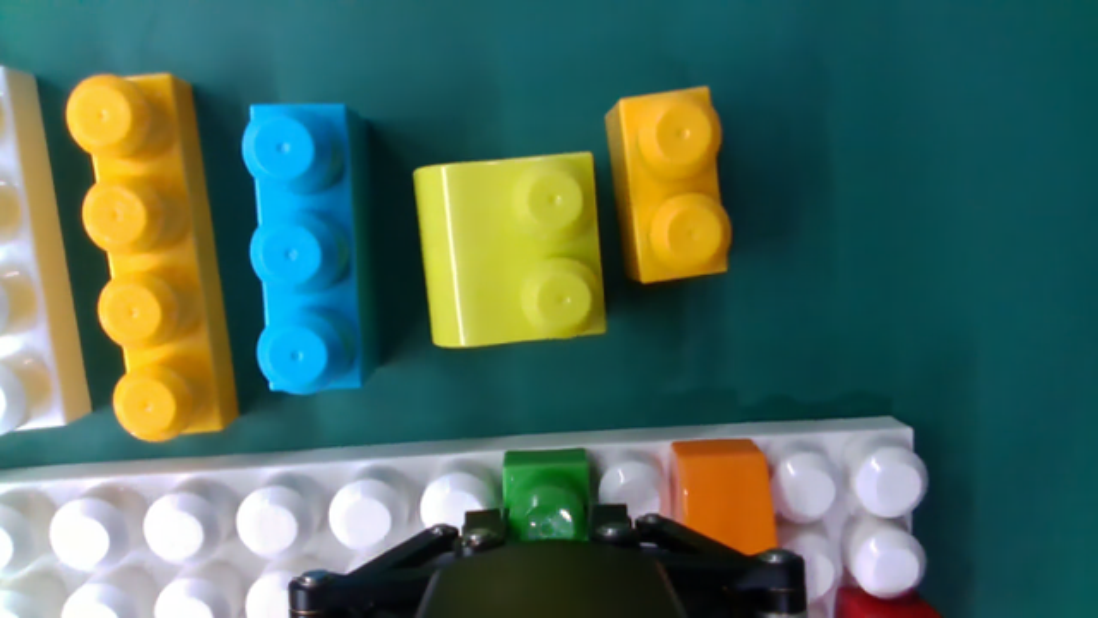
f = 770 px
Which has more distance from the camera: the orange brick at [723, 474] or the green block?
The orange brick.

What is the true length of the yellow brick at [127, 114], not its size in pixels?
11.9cm.

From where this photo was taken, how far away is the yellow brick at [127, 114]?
25.1cm.

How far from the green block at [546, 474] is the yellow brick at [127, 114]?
17.7cm.

